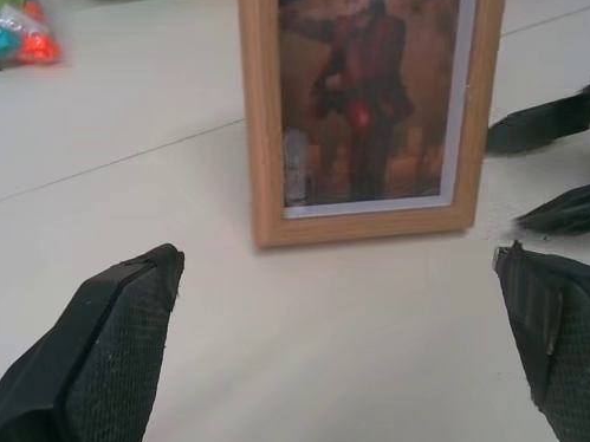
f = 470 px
In camera coordinates, the surface at (322, 292) has a depth of 8.1 inches.
The estimated depth of the surface at (23, 183) from the camera is 9.7 inches.
Seen from the camera, the surface at (465, 145) lies at a depth of 8.6 inches.
